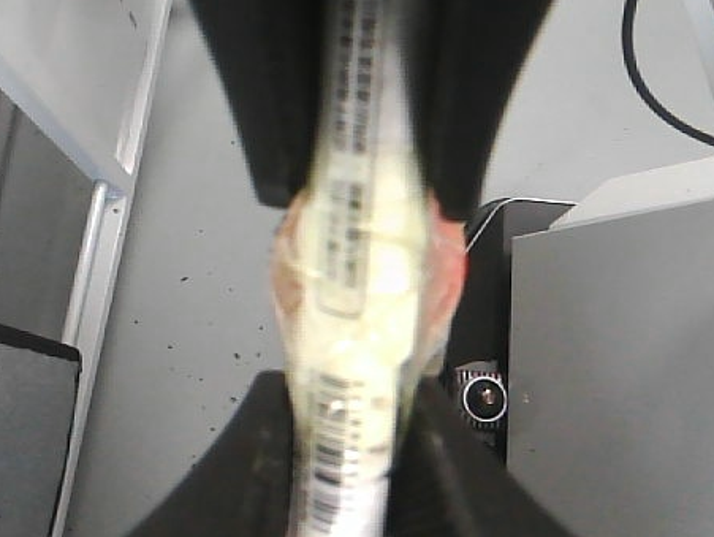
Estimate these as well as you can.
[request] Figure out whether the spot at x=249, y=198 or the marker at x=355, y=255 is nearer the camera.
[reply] The marker at x=355, y=255 is the nearer one.
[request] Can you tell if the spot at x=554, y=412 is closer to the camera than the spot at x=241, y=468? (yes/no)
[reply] No.
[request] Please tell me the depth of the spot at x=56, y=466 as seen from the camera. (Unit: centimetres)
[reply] Roughly 58.9 centimetres from the viewpoint.
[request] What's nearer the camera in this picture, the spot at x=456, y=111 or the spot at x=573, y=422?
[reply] The spot at x=456, y=111.
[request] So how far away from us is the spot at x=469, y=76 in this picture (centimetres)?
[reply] 7.6 centimetres, roughly.
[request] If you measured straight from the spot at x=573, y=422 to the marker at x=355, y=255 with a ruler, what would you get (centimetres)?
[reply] Approximately 69.8 centimetres.
